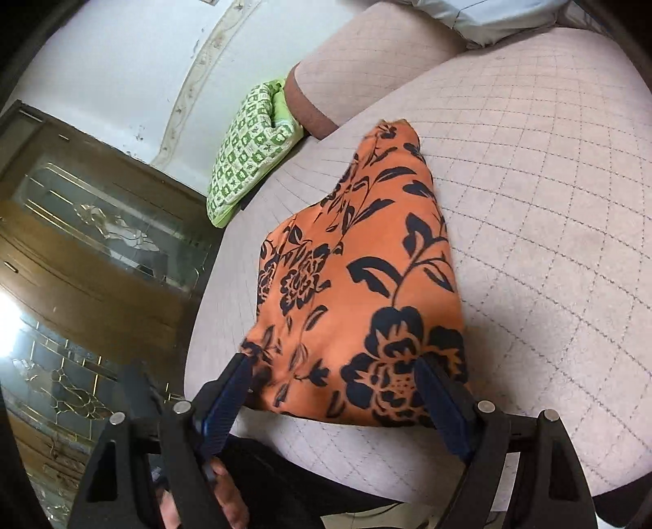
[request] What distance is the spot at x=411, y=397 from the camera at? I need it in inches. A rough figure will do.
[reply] Maybe 5 in.
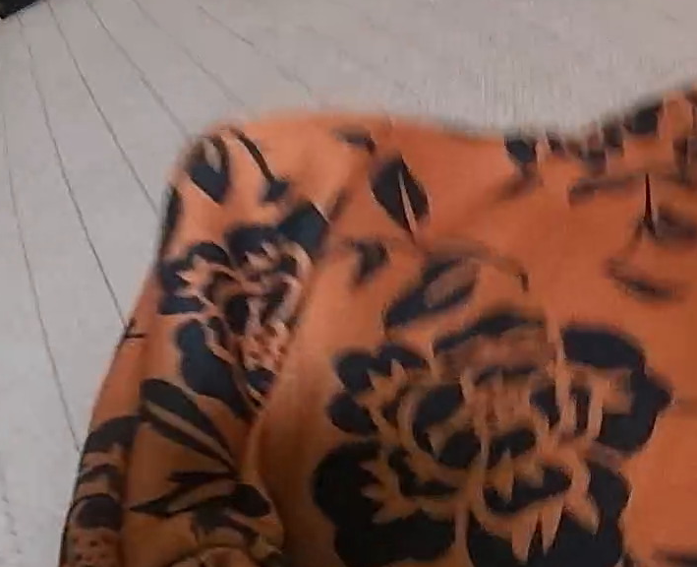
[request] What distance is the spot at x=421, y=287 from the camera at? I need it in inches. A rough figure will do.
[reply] Maybe 6 in.
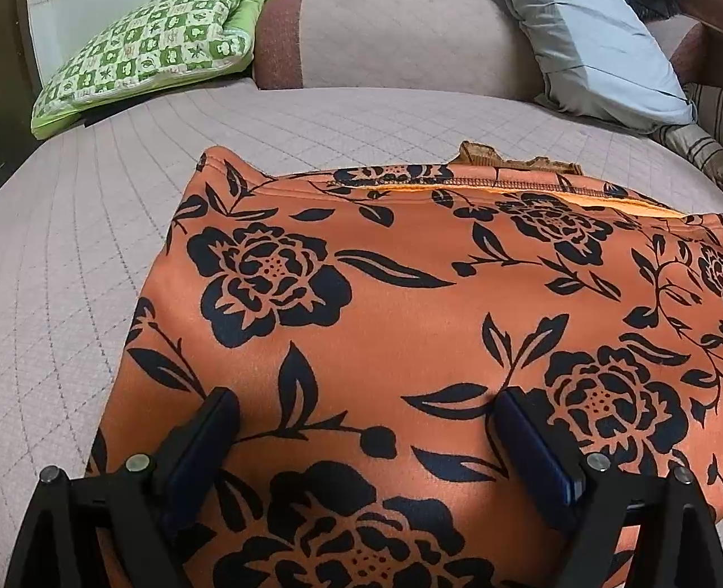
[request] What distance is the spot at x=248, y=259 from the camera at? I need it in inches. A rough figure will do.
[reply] Maybe 6 in.
